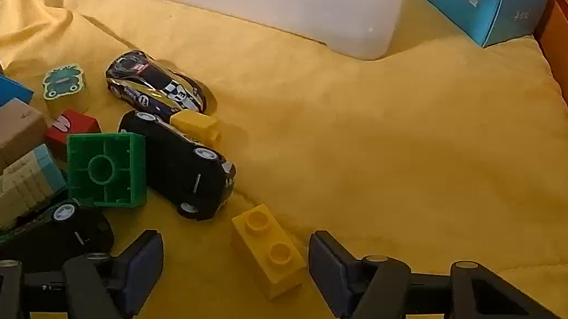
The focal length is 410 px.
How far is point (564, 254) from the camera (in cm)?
15.3
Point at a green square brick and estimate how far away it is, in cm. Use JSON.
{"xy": [104, 169], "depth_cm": 17.0}
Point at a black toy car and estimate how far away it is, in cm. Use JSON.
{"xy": [187, 167], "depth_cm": 17.0}
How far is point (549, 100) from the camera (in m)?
0.23
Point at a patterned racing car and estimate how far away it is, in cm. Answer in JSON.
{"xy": [154, 88], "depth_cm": 21.6}
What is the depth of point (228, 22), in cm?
28.1
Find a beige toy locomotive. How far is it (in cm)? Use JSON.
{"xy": [3, 200], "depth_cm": 14.5}
